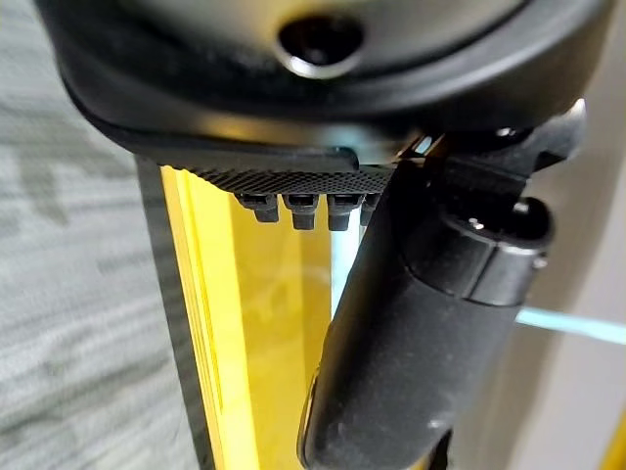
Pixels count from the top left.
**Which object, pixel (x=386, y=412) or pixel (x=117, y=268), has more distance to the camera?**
pixel (x=117, y=268)

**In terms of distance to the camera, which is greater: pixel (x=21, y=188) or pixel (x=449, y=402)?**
pixel (x=21, y=188)

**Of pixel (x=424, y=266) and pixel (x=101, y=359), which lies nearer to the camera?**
pixel (x=424, y=266)

